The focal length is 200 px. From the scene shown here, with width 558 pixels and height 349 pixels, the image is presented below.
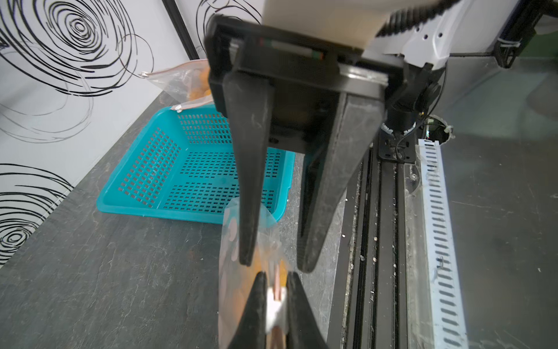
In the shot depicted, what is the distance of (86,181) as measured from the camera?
539 mm

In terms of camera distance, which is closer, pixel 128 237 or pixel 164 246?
pixel 164 246

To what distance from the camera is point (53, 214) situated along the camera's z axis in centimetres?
49.6

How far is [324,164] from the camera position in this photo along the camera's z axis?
0.289ft

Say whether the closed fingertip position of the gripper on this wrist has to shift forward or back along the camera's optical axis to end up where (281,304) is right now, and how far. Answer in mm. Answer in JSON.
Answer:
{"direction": "back", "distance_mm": 18}

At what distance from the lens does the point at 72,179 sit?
0.534m

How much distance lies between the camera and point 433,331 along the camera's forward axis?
26.3cm

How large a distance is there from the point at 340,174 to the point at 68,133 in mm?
728

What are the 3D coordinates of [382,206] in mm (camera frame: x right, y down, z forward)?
(199, 53, 368)

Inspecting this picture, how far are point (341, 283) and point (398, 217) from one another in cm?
15.3

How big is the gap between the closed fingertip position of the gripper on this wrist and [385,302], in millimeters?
285

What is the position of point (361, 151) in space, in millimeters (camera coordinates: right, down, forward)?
(38, -10, 88)

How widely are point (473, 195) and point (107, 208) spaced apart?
0.645 metres

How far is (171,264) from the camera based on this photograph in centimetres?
37.4

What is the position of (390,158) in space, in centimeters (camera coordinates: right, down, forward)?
(23.7, -3.4, 40.9)

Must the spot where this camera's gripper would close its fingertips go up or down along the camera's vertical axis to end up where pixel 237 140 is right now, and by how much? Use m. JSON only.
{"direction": "up", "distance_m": 0.065}

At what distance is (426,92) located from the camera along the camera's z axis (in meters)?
0.340

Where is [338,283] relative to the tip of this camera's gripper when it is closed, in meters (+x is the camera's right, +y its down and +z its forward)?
(0.100, 0.113, 0.222)

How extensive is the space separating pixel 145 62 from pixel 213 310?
0.757m

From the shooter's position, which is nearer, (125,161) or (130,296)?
(130,296)

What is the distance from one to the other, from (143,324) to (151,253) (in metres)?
0.114

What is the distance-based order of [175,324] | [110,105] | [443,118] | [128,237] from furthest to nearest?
[110,105], [443,118], [128,237], [175,324]

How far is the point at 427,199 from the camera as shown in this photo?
35.9cm

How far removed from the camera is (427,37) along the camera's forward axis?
303 millimetres

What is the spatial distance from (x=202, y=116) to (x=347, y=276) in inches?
17.09

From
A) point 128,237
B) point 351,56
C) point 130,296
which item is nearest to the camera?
point 351,56
